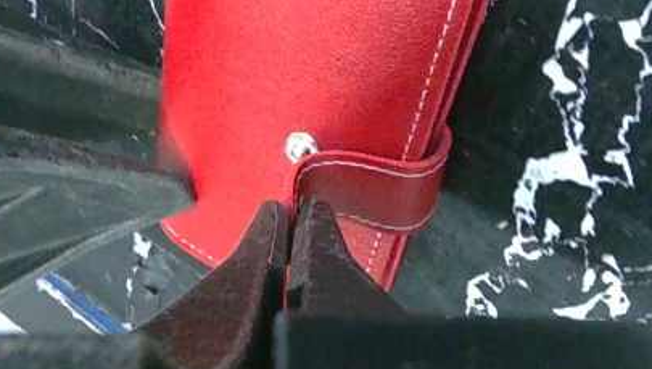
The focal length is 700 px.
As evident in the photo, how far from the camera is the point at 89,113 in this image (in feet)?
0.628

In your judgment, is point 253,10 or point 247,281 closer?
point 247,281

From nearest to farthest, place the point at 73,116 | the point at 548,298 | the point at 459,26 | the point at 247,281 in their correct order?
the point at 247,281 < the point at 459,26 < the point at 548,298 < the point at 73,116

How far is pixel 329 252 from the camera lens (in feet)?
0.358

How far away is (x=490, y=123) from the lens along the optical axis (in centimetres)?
15.3

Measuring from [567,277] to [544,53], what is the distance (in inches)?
2.14

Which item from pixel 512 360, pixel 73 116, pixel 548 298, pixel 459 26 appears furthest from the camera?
pixel 73 116

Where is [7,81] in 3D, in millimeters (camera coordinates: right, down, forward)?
(-83, -27, 181)

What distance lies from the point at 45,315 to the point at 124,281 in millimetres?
73

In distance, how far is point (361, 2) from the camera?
0.430 ft

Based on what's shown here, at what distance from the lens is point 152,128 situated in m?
0.197

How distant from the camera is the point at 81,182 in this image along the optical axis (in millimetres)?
167

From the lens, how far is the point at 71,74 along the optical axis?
181 millimetres

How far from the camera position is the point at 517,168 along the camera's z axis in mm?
155

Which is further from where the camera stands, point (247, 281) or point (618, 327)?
point (247, 281)

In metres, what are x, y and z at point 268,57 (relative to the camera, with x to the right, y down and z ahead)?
(-0.012, -0.027, 0.147)

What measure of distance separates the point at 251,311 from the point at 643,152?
0.298 feet

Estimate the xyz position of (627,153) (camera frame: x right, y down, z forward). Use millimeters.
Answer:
(60, -6, 139)

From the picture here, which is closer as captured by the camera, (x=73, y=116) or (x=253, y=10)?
(x=253, y=10)

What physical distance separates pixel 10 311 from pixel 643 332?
36.3 cm

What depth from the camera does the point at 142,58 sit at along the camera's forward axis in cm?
20.6
